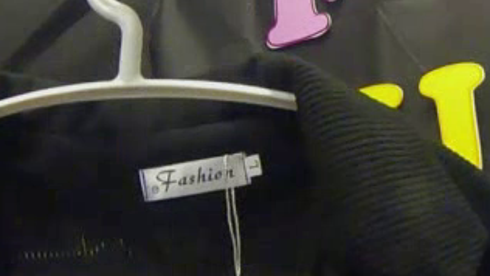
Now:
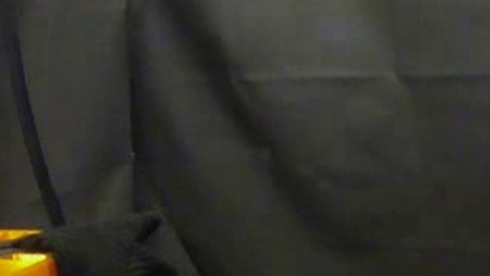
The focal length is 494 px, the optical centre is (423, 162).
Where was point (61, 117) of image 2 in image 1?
out of view
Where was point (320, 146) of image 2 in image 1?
out of view
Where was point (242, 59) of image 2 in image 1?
out of view
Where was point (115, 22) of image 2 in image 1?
hidden
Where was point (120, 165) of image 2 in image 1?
out of view
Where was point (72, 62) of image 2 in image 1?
out of view
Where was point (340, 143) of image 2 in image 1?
out of view
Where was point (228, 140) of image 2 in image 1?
out of view
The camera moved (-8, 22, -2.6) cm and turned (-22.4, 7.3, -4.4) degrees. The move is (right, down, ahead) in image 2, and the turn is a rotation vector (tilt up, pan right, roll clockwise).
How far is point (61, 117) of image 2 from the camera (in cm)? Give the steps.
Match in image 1: out of view, so can't triangulate
Depth by eye: about 94.4 cm
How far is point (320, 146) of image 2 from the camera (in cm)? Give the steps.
Match in image 1: out of view, so can't triangulate
Depth by eye: about 94.4 cm
